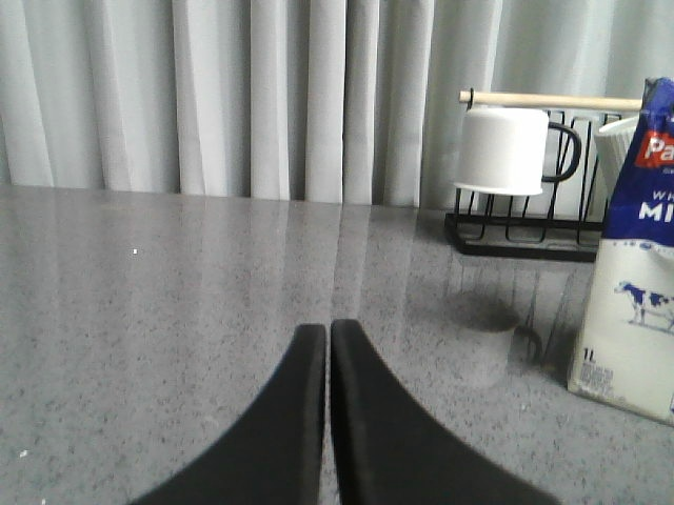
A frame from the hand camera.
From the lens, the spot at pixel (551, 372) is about 14.4 inches away.
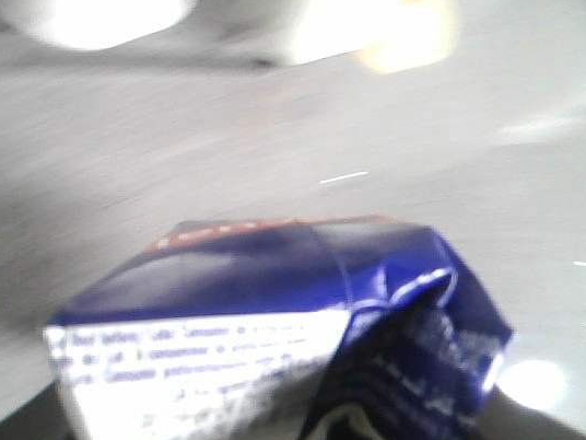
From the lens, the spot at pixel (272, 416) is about 2.8 inches away.
